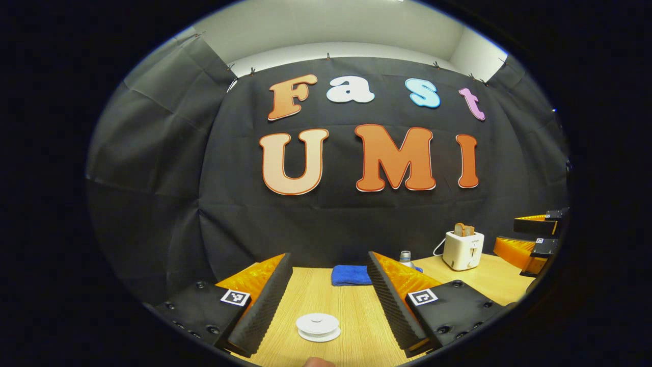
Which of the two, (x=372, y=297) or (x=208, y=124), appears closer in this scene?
(x=372, y=297)

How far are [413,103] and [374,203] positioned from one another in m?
0.60

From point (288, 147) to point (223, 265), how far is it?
0.75m

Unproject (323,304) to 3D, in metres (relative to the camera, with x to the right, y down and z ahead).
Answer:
(-0.010, 0.398, 0.369)

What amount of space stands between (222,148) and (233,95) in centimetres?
40.4

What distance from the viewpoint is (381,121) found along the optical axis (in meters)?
0.64

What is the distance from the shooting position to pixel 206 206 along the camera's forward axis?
24.54 inches

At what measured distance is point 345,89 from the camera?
2.211 ft

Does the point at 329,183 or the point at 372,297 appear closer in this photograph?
the point at 372,297

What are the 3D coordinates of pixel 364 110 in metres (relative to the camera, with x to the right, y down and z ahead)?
(0.176, -0.400, 0.654)

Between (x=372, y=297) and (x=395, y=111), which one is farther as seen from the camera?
(x=395, y=111)

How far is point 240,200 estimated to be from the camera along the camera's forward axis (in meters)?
0.67

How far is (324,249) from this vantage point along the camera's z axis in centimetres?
66.6

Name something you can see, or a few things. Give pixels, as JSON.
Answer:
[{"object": "white toaster", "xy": [462, 248]}, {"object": "white teacup", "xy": [318, 326]}]

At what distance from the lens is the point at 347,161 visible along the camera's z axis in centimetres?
65.2

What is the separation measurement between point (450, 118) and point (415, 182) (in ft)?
1.51

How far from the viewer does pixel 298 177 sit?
2.249 feet

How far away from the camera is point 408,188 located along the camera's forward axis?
60.6cm
